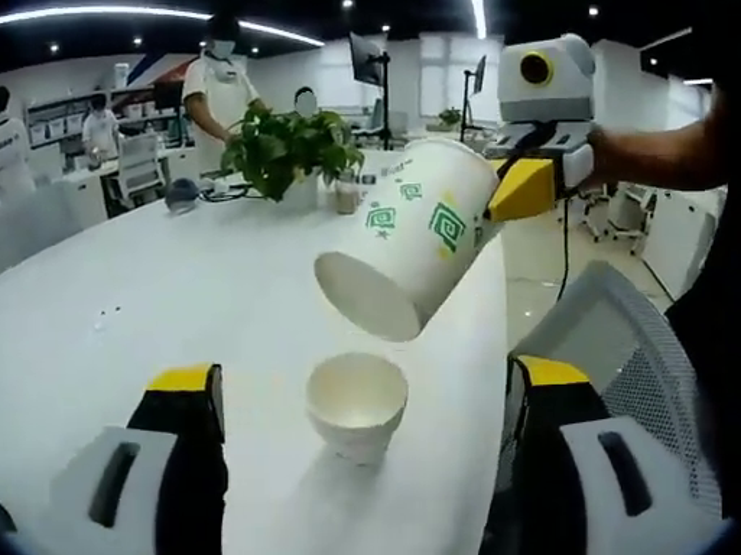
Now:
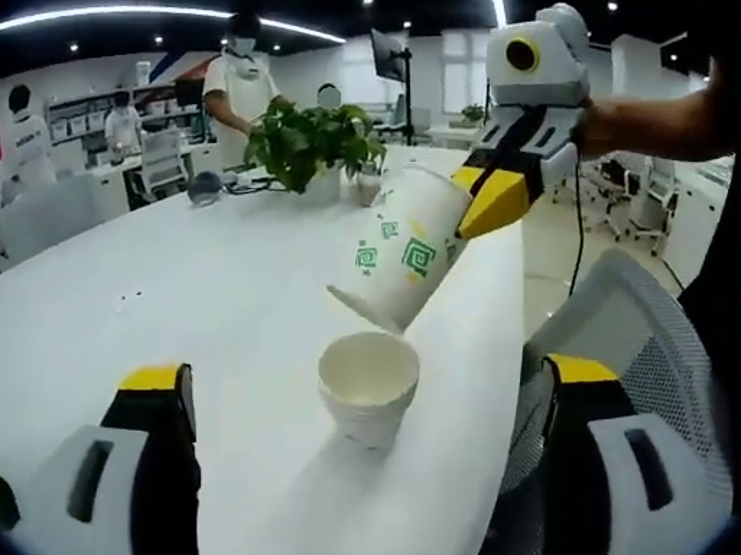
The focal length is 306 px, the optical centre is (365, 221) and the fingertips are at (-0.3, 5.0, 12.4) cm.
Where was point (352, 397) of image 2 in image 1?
[340, 419]
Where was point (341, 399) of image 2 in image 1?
[329, 420]
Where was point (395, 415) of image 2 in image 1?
[383, 436]
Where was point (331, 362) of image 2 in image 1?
[318, 383]
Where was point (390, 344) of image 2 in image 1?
[378, 365]
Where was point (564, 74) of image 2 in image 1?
[575, 89]
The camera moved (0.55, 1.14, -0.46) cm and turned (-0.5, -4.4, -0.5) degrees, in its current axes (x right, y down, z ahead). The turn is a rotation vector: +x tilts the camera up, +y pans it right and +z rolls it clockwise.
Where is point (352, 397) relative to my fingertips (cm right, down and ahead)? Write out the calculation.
Match in image 1: (340, 419)
Lens distortion: too large to triangulate
Estimated depth ≈ 20.0 cm
Right of the camera ≈ -1.0 cm
Down from the camera ≈ 13.1 cm
Offset = (right, down, depth) − fingertips = (-1.0, 13.1, 20.0) − (-0.3, 5.0, 12.4) = (-0.7, 8.1, 7.6) cm
Between the fingers? no
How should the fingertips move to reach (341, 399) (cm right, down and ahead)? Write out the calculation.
Match in image 1: (329, 420)
Lens distortion: too large to triangulate
Estimated depth ≈ 18.3 cm
Right of the camera ≈ -1.6 cm
Down from the camera ≈ 12.1 cm
Offset = (right, down, depth) − fingertips = (-1.6, 12.1, 18.3) − (-0.3, 5.0, 12.4) = (-1.3, 7.1, 5.9) cm
Between the fingers? no
